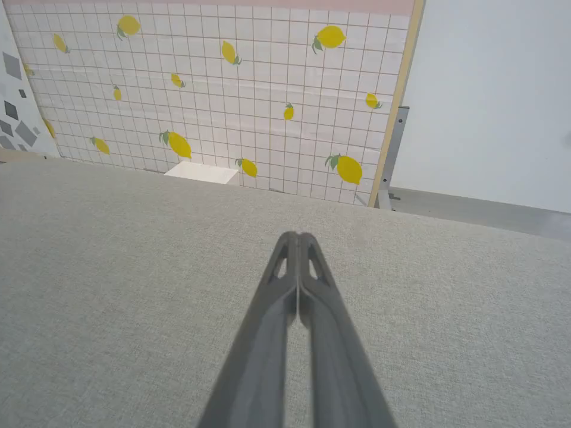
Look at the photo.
[request] From the camera, how far is the spot at column 229, row 277 (centimetres)? Return JSON.
[reply] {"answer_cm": 30.1}
[request] When you look at this photo, can you tell me which of the two, the spot at column 429, row 195 or the spot at column 211, row 308, is positioned farther away from the camera that took it? Return JSON.
[reply] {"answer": "spot at column 429, row 195"}
[request] Please tell me the depth of the spot at column 385, row 145 as seen from the camera. In centimetres, please. Return JSON.
[reply] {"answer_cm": 85.8}
[request] Would you say the spot at column 25, row 216 sits under 20 cm away from the camera? Return JSON.
[reply] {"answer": false}
[request] Note to self: check how much farther the spot at column 377, row 30 is from the camera than the spot at column 201, row 349. In centimetres, please. Return JSON.
[reply] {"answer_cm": 48.0}
